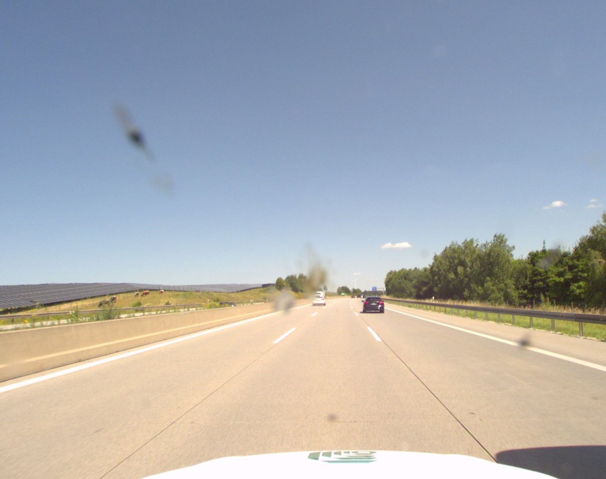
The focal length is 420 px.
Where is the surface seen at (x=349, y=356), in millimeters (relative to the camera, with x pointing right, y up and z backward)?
(1181, -2822, -9901)

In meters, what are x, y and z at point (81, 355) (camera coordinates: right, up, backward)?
(-5.38, -2.85, -10.52)

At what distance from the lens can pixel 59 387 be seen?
7.30 metres

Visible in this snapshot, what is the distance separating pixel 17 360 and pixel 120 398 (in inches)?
145

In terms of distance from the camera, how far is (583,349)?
10.2 metres

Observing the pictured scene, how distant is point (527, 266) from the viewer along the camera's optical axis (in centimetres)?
6156

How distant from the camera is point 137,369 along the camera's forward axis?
895cm

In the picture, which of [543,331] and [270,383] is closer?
[270,383]

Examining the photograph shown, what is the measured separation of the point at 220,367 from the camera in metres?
8.96

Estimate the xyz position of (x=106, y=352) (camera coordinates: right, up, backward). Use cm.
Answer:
(-523, -304, -1153)

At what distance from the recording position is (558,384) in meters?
6.30

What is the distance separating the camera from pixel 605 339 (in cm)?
1249

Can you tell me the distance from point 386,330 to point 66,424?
537 inches

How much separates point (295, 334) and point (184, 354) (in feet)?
18.5

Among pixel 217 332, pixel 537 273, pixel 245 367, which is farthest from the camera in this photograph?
pixel 537 273

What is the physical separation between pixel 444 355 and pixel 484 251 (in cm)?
6085

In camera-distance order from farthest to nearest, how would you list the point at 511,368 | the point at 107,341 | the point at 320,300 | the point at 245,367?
the point at 320,300 > the point at 107,341 > the point at 245,367 > the point at 511,368

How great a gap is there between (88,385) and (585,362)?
981 centimetres

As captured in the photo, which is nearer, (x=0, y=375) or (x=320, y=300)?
(x=0, y=375)

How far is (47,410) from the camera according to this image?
572cm

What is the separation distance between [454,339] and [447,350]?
2.57 m

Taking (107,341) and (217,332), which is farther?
(217,332)

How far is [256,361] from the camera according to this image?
9.52 m
